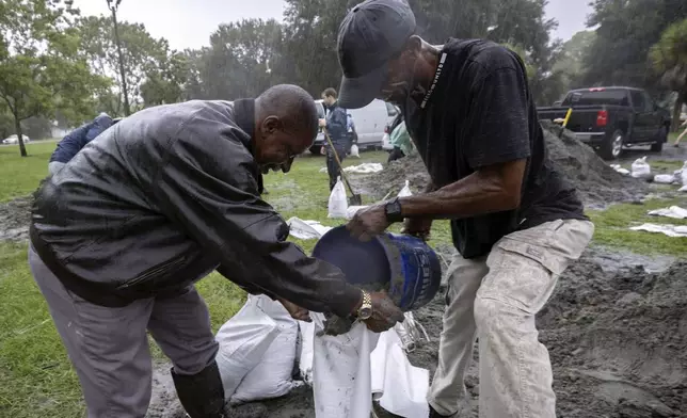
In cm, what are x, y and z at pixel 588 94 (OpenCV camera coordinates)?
(709, -332, 1302)

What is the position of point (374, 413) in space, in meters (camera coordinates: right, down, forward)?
(0.16, 1.02, 2.25)

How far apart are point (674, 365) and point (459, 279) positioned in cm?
144

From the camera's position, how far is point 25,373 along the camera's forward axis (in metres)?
2.70

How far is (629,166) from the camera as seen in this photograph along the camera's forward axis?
11.1 m

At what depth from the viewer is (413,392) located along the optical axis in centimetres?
223

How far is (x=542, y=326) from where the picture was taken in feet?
10.0

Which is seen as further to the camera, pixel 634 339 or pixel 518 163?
pixel 634 339

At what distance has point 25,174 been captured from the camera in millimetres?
13008

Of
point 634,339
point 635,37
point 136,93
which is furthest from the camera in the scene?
point 136,93

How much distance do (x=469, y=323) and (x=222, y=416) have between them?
1292mm

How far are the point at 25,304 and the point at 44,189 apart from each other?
2.64 metres

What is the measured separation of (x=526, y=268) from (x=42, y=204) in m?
1.72

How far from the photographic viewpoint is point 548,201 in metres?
1.77

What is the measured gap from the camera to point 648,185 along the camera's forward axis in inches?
350

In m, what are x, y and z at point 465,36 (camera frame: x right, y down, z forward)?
(6.06, -8.54, 22.28)

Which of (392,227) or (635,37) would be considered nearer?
(392,227)

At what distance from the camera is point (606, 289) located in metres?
3.46

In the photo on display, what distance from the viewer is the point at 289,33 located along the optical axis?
85.4 feet

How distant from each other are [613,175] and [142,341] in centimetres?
981

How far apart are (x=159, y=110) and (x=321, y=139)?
11.9m

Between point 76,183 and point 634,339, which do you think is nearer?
point 76,183

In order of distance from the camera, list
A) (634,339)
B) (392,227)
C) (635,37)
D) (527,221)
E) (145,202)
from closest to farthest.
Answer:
(145,202)
(527,221)
(634,339)
(392,227)
(635,37)
